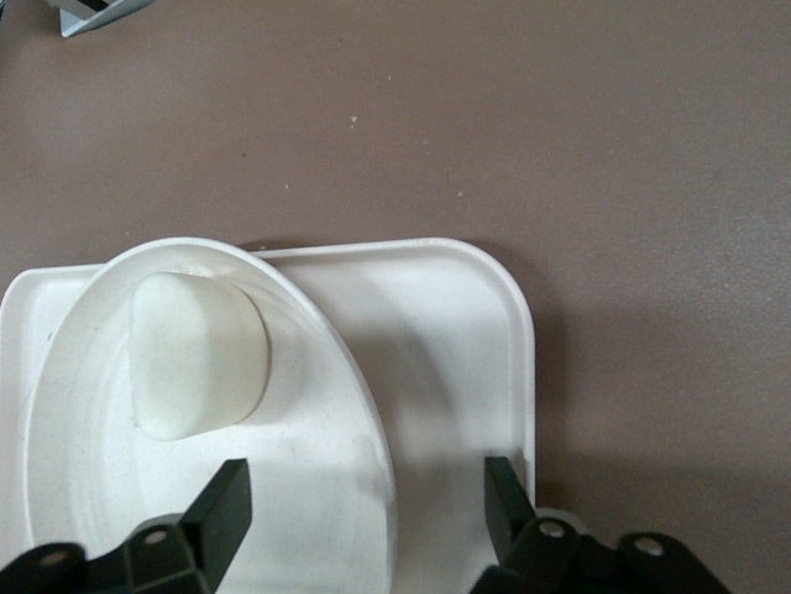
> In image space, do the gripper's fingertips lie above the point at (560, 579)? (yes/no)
Yes
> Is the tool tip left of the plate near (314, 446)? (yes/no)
No
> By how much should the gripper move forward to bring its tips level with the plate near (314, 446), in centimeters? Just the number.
1.5
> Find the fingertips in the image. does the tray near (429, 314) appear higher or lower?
Higher
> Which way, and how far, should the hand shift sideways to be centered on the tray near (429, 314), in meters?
right by 0.021
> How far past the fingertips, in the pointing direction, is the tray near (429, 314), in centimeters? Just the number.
0.6
